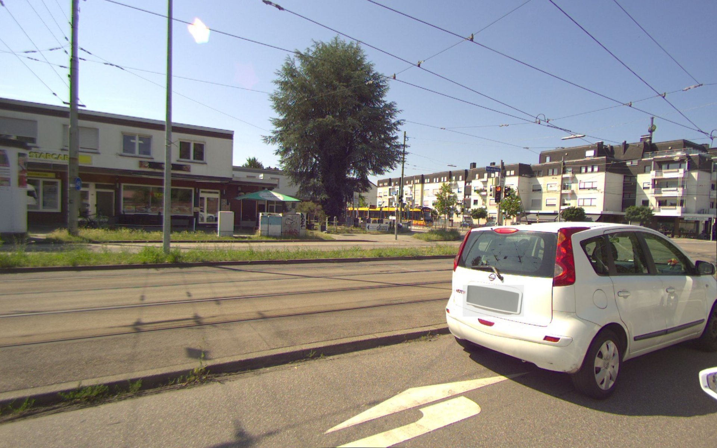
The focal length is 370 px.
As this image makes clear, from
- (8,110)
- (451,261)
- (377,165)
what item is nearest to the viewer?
(451,261)

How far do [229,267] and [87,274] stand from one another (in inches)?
118

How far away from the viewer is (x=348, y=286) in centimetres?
768

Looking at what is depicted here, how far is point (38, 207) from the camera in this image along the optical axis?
22.9 m

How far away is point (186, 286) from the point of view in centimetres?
697

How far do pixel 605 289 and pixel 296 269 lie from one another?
7.46 metres

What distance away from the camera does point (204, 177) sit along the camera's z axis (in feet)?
84.1

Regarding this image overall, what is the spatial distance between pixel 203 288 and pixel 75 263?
3969mm

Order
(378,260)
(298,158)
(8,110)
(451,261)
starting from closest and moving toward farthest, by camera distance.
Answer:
(451,261) → (378,260) → (8,110) → (298,158)

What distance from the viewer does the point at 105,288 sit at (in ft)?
21.5

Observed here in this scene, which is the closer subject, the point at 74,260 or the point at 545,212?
the point at 74,260

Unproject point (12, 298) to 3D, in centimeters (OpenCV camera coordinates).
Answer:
(-546, 108, 575)

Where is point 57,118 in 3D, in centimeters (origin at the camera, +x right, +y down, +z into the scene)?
(-1789, -610, 2164)

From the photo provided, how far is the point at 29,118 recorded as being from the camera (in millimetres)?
21059

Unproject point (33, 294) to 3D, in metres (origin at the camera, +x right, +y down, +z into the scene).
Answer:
(-5.41, 1.07, 6.07)

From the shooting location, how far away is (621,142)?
6478 cm

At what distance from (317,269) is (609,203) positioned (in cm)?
6953

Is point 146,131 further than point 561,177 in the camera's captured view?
No

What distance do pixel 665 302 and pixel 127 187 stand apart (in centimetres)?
3371

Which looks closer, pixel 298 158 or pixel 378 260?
pixel 378 260

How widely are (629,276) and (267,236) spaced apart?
19806 mm

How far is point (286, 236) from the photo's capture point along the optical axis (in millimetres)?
22133

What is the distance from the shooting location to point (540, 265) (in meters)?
3.47
